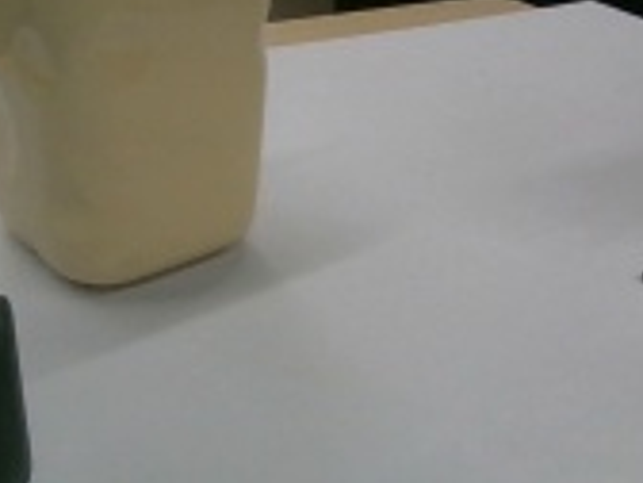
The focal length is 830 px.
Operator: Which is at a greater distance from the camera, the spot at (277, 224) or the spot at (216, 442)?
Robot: The spot at (277, 224) lies farther out.
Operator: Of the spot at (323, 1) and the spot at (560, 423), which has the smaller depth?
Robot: Closer: the spot at (560, 423)
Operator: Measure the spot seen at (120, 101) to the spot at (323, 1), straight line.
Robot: Around 1.804 m.
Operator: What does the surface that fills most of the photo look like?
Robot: It is a smooth, plain white or light grey surface, like a tabletop.
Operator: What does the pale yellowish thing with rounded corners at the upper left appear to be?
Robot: It appears to be a plastic jug or bottle, with its top out of view.
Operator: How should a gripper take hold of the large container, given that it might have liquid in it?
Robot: Grip it firmly and keep it upright.
